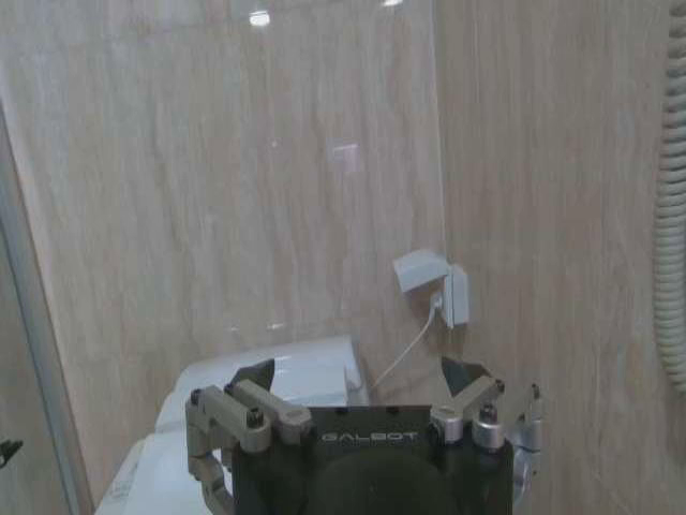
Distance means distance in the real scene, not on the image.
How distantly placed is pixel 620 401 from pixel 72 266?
1.16 meters

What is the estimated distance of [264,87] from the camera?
864mm

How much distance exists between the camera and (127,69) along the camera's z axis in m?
0.86

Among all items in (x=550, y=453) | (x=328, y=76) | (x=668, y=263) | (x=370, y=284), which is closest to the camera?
(x=668, y=263)

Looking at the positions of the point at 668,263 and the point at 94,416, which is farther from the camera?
the point at 94,416

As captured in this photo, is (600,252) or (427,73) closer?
(600,252)

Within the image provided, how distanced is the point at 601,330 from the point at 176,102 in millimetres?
924

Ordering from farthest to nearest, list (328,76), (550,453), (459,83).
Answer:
(328,76)
(459,83)
(550,453)

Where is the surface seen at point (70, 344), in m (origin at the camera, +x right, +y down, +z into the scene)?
(-0.747, 0.178, 0.942)

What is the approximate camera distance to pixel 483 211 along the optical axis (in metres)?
0.67

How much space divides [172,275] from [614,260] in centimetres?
92.9

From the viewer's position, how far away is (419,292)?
94.5 cm

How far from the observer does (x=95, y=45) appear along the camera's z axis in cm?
85.7

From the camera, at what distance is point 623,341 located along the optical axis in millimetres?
359

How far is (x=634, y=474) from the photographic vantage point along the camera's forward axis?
14.14 inches

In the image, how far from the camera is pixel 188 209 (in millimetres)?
898

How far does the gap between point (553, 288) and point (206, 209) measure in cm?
78.2

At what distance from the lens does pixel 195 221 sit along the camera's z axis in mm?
902

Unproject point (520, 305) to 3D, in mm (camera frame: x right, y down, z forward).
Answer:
(286, 57, 562)

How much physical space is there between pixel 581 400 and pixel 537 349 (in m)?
0.10

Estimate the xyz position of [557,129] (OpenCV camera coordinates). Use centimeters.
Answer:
(27.0, -12.2, 43.6)

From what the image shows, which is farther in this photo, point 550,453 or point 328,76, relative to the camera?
point 328,76

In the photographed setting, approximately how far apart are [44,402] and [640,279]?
1.26 m
